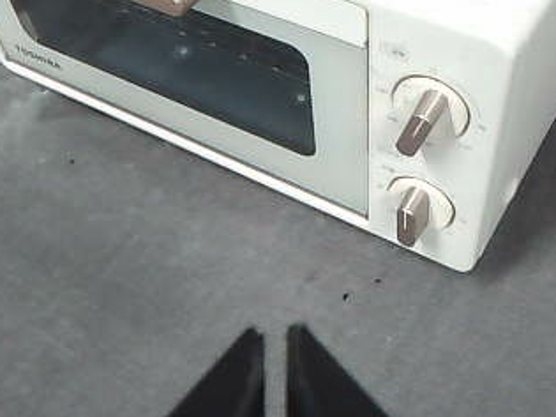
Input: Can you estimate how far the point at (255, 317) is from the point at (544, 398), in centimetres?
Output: The direct distance between the point at (544, 398) and the point at (255, 317) works out to 16.5 centimetres.
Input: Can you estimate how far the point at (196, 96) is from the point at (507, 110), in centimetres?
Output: The direct distance between the point at (507, 110) and the point at (196, 96) works out to 20.3 centimetres.
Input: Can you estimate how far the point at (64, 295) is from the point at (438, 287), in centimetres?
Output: The direct distance between the point at (438, 287) and the point at (64, 295) works out to 22.8 centimetres.
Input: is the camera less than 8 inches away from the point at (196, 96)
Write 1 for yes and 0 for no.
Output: 0
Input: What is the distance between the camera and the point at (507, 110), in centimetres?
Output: The point at (507, 110) lies at roughly 34.0 centimetres from the camera.
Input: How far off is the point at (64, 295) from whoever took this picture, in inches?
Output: The distance between the lens and the point at (64, 295) is 19.4 inches.
